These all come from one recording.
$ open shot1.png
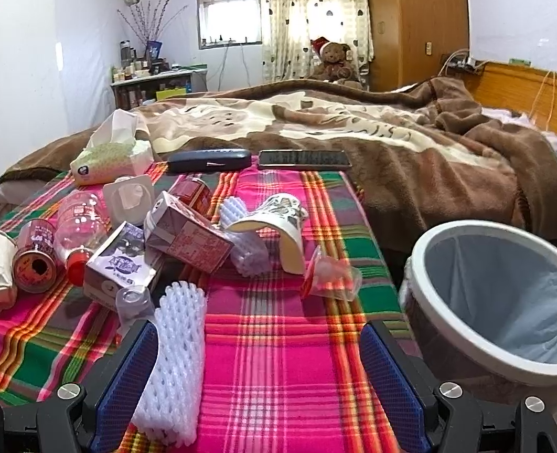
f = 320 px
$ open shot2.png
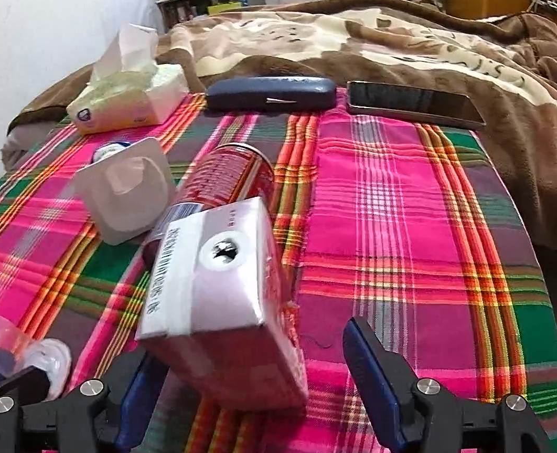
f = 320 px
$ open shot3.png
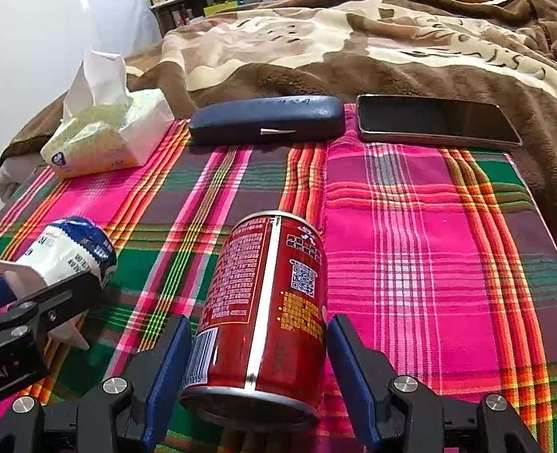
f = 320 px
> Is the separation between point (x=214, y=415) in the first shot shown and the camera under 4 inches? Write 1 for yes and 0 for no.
0
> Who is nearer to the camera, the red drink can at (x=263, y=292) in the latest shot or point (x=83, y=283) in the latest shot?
The red drink can at (x=263, y=292) in the latest shot
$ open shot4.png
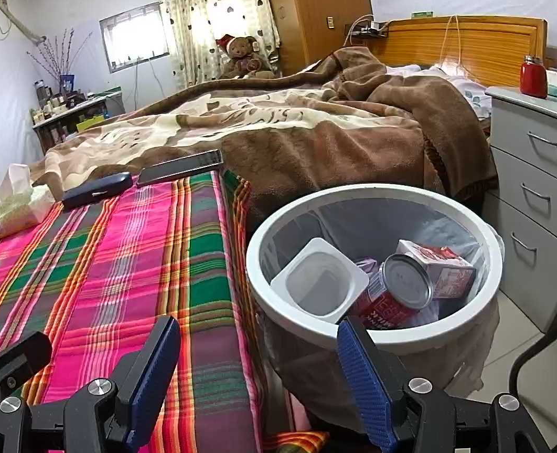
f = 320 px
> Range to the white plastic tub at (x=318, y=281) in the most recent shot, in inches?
About 10.4 inches
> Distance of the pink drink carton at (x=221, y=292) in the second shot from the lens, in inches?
About 3.2 inches
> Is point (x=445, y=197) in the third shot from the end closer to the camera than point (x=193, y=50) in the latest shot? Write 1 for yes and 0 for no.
1
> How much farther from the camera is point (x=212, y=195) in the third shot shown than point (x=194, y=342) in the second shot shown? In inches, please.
6.6 inches
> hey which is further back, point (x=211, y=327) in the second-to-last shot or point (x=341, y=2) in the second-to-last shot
Point (x=341, y=2) in the second-to-last shot
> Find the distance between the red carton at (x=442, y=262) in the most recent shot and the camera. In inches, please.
About 10.4 inches
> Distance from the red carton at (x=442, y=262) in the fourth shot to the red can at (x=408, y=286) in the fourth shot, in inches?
About 2.2 inches
